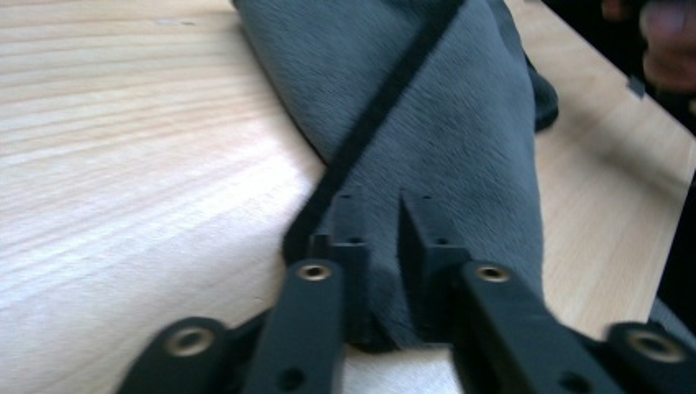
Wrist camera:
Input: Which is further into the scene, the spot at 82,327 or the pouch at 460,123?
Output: the pouch at 460,123
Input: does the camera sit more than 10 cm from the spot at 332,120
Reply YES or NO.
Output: YES
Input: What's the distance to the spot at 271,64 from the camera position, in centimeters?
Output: 16.1 cm
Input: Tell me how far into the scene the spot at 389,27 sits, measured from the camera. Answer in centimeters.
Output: 17.4 cm
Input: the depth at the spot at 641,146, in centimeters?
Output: 32.7 cm
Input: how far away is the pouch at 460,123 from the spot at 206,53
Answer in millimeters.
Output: 119 mm
